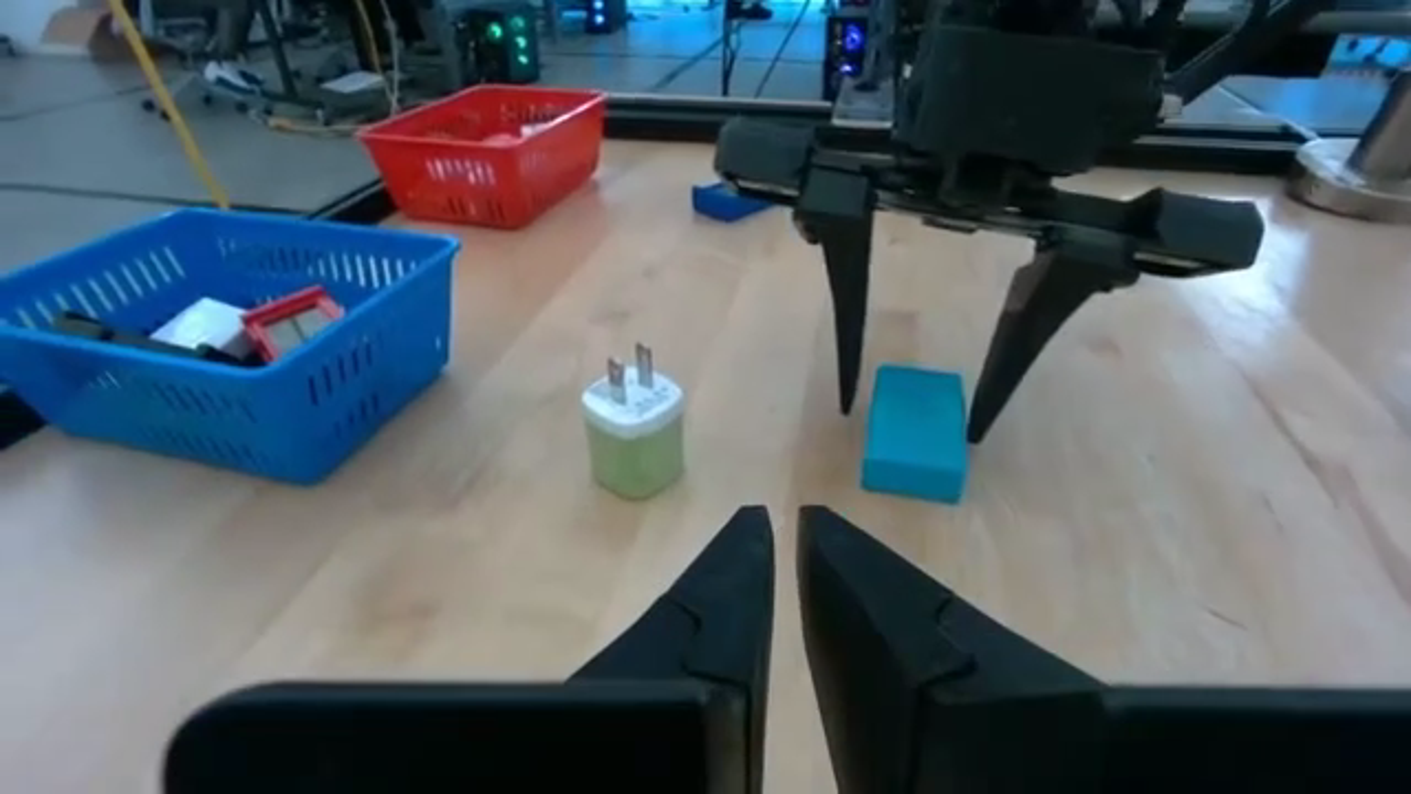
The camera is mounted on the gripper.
### Does hugging the right side of the frame give more or less clearance from the blue block at (918, 451) than hugging the left side?
less

### To tow the blue block at (918, 451) further from the centre of the photo, which side of it should the rope be tied to, right or left?
right

### Would turning the camera to the right make the blue bin at (276, 420) drift toward the edge of the frame?
yes

